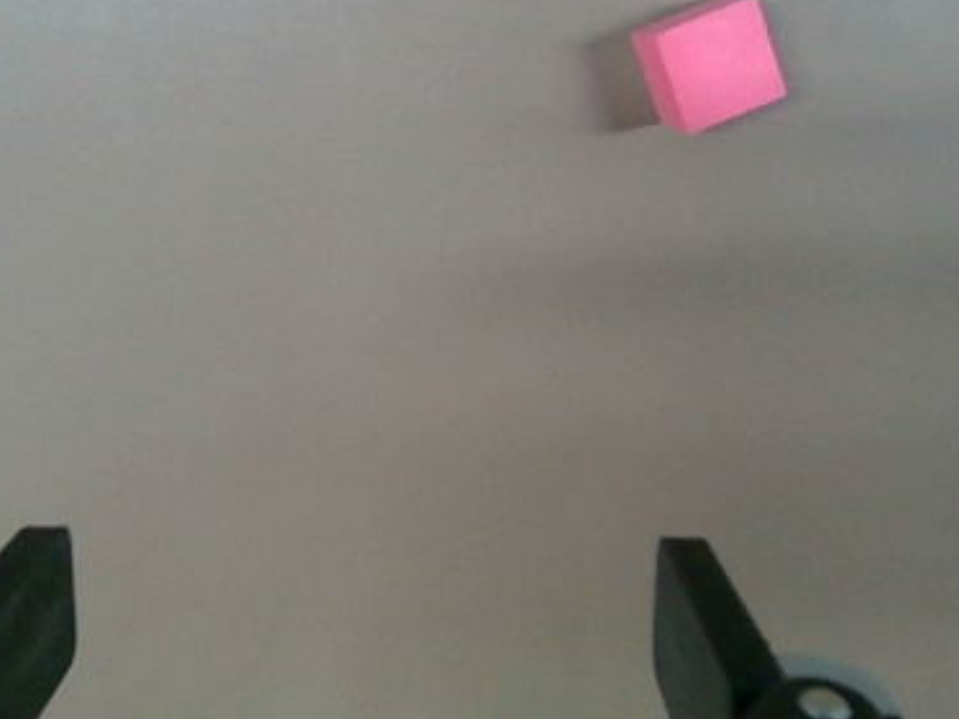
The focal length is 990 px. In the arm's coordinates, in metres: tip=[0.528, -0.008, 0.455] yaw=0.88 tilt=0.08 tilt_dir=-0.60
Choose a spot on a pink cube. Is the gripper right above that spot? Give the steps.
Pink cube: pixel (712, 67)
Spot straight below the gripper: (405, 196)
Gap right in the picture ≈ 0.171 m
Gap up in the picture ≈ 0.077 m
Picture right, in the arm's axes = (cos(yaw), sin(yaw)) = (cos(0.88), sin(0.88)) = (0.637, 0.771)
Picture up, in the arm's axes = (-sin(yaw), cos(yaw)) = (-0.771, 0.637)
Move = gap right · picture right + gap up · picture up = 0.171 · (0.637, 0.771) + 0.077 · (-0.771, 0.637) = (0.050, 0.181) m
Goal = tip + move = (0.528, -0.008) + (0.050, 0.181) = (0.578, 0.173) m
Distance to move = √(0.050² + 0.181²) = 0.188 m
Lined up (within 0.02 m)? 0.188 ≥ 0.02, so no
